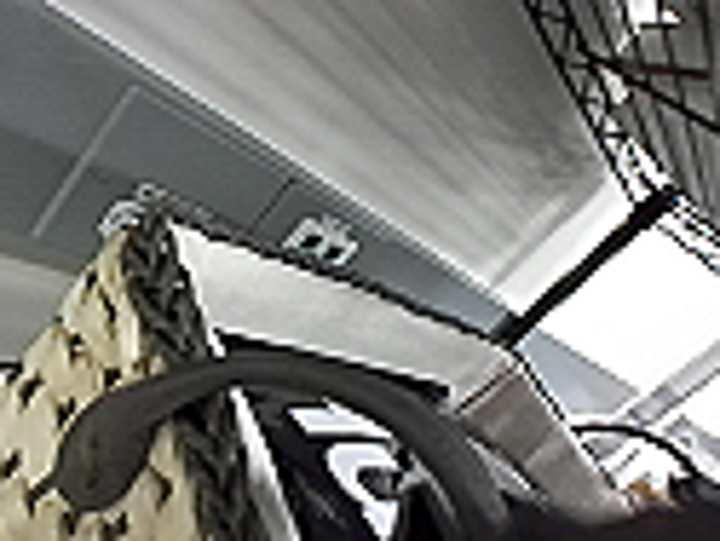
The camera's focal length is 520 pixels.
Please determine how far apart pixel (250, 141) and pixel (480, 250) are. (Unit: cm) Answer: 37.4 cm
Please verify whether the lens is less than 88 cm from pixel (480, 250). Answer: yes
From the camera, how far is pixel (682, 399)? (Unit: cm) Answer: 191.4 cm
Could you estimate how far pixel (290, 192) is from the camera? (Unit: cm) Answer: 39.4 cm
